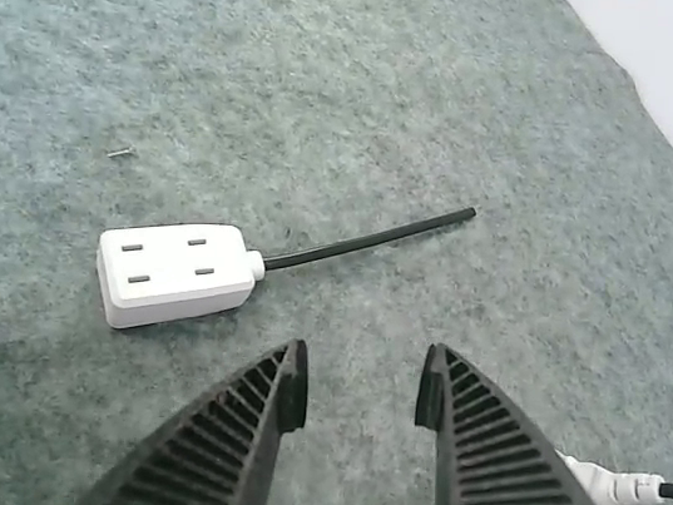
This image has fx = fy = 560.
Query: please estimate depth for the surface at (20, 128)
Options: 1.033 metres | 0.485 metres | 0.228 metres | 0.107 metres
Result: 0.228 metres
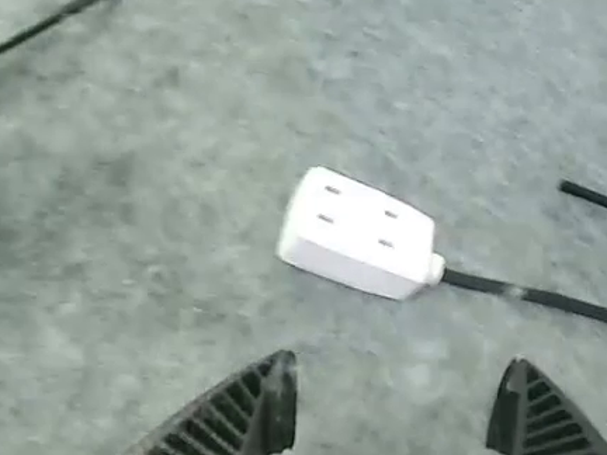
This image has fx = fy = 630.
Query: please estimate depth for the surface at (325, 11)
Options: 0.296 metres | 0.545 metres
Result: 0.296 metres
